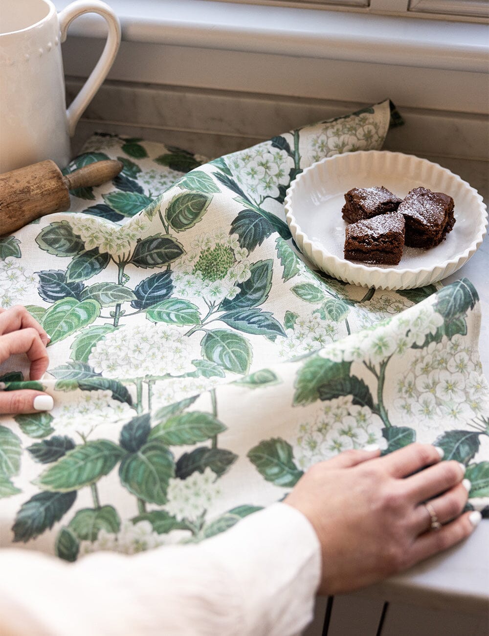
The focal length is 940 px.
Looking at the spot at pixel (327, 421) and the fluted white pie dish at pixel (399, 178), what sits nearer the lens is the spot at pixel (327, 421).
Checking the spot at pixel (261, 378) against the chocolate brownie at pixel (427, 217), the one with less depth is the spot at pixel (261, 378).
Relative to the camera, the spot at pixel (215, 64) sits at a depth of 103.3 cm.
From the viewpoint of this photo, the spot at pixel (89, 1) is 94.0 cm away.
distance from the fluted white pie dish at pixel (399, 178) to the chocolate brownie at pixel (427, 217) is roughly 11.8 cm
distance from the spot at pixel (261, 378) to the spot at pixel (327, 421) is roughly 6.2 cm
